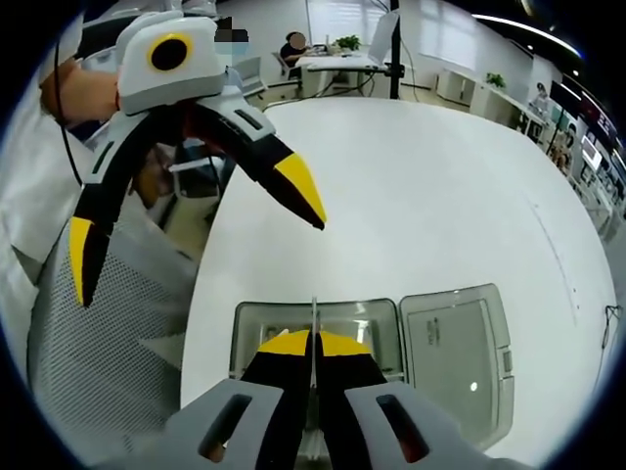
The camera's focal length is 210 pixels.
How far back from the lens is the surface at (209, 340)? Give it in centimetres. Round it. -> About 17 centimetres from the camera.
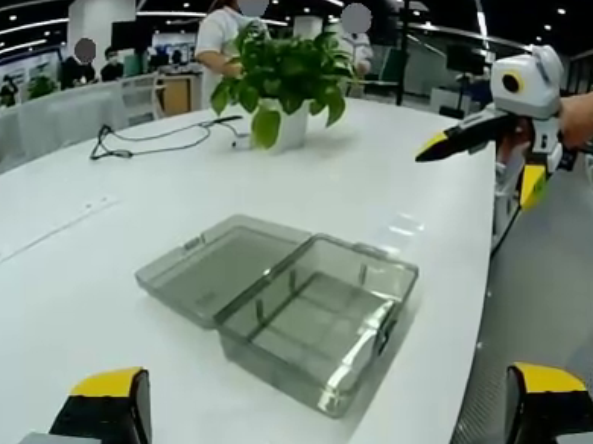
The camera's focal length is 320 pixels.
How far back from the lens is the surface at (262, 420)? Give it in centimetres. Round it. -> About 20 centimetres from the camera.
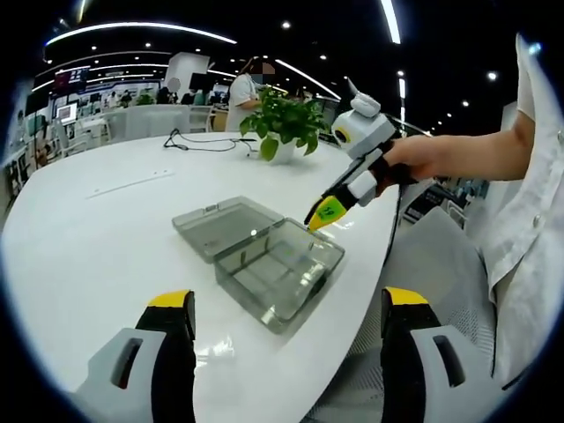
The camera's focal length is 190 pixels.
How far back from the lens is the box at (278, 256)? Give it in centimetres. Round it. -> About 30 centimetres from the camera.
